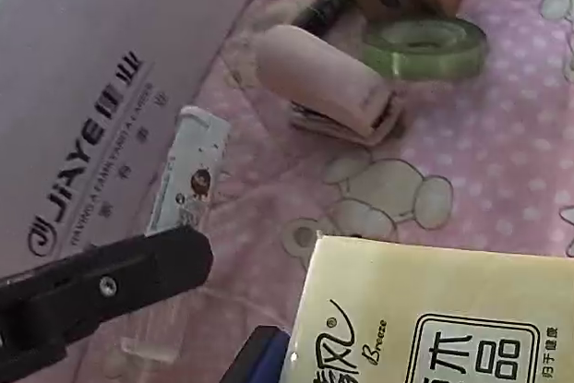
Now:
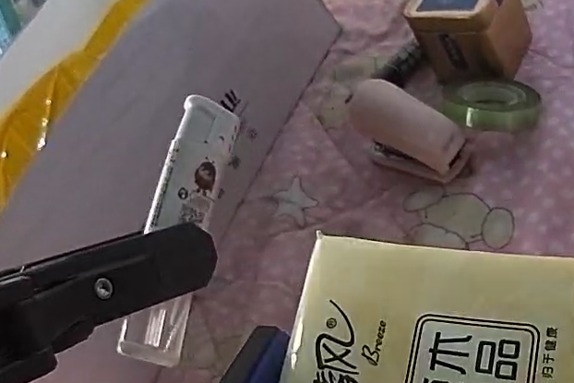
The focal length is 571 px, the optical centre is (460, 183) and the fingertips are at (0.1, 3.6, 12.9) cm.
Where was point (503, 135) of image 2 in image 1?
[440, 85]
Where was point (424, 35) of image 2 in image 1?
out of view
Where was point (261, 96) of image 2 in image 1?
[171, 55]
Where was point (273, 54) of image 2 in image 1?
[186, 7]
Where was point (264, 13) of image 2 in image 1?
out of view
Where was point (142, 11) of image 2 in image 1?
out of view
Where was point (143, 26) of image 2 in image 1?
out of view
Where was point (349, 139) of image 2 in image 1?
[265, 99]
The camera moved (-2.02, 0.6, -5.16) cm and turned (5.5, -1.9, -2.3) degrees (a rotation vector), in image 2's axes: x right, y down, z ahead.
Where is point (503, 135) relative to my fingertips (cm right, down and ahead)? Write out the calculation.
In image 1: (440, 85)
Lens distortion: small
With the camera's turn undone = (440, 85) rotated by (-5.5, 1.9, 2.3) degrees = (462, 140)
Shift in x = 462 − 503 = -41 px
Pixels from centre = 462 − 460 = 2 px
Depth = (focal length × move right − pixels from centre × move ahead) / shift = (571 × (-2.02) − 2 × (-5.16)) / (-41) = (-1153.42 − (-10.32)) / (-41) = -1143.1 / (-41) = 27.9 cm
Right of the camera = (x − centre x) × depth / focal length = (503 − 460) × 27.9 / 571 = 2.1 cm
Down from the camera = (y − centre y) × depth / focal length = (135 − 183) × 27.9 / 571 = -2.3 cm
Offset = (right, down, depth) − fingertips = (2.1, -2.3, 27.9) − (0.1, 3.6, 12.9) = (2.0, -5.9, 15.0) cm
Between the fingers? no
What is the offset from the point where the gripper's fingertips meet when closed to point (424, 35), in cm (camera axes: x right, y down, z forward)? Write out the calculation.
In image 1: out of view, so can't triangulate
Depth by eye ≈ 29.2 cm
Right of the camera = (x − centre x) × depth / focal length = (424 − 460) × 29.2 / 571 = -1.8 cm
Down from the camera = (y − centre y) × depth / focal length = (35 − 183) × 29.2 / 571 = -7.6 cm
Offset = (right, down, depth) − fingertips = (-1.8, -7.6, 29.2) − (0.1, 3.6, 12.9) = (-1.9, -11.2, 16.3) cm
Between the fingers? no
